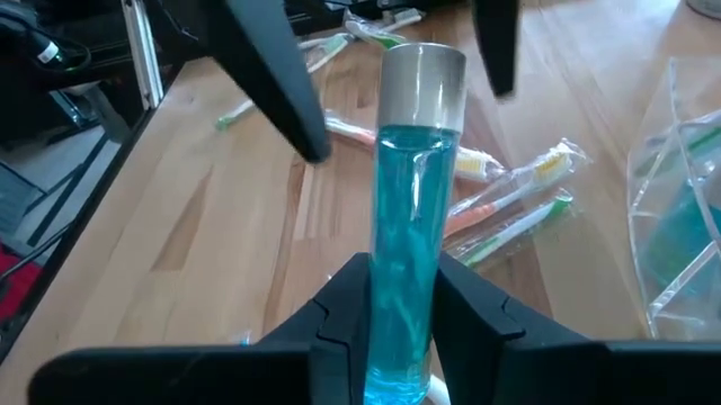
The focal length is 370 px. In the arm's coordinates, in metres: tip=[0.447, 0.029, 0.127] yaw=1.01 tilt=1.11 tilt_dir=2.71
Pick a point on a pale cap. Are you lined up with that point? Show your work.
Pale cap: at (425, 69)
Where the gripper would land, going straight down: (402, 263)
Gap right in the picture ≈ 0.016 m
Gap up in the picture ≈ 0.022 m
Picture right, in the arm's axes = (cos(yaw), sin(yaw)) = (cos(1.01), sin(1.01)) = (0.532, 0.847)
Picture up, in the arm's axes = (-sin(yaw), cos(yaw)) = (-0.847, 0.532)
Move = gap right · picture right + gap up · picture up = 0.016 · (0.532, 0.847) + 0.022 · (-0.847, 0.532) = (-0.010, 0.025) m
Target = tip + move = (0.447, 0.029) + (-0.010, 0.025) = (0.437, 0.054) m
Distance to move = √((-0.010)² + 0.025²) = 0.027 m
Lined up (within 0.02 m)? 0.027 ≥ 0.02, so no
